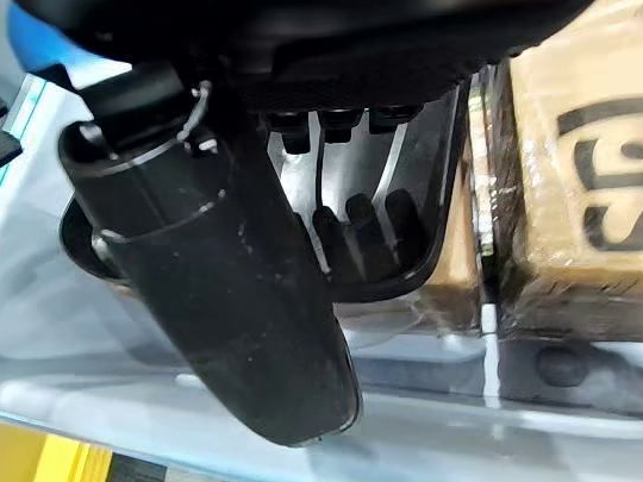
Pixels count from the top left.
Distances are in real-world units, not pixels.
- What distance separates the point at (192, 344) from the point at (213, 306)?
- 1.0 centimetres.
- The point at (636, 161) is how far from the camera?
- 13.0 centimetres.
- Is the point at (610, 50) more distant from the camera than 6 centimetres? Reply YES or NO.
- YES.
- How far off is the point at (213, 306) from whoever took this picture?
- 5.9 centimetres.
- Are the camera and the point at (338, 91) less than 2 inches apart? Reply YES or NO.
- NO.
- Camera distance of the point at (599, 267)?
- 12.6 centimetres.
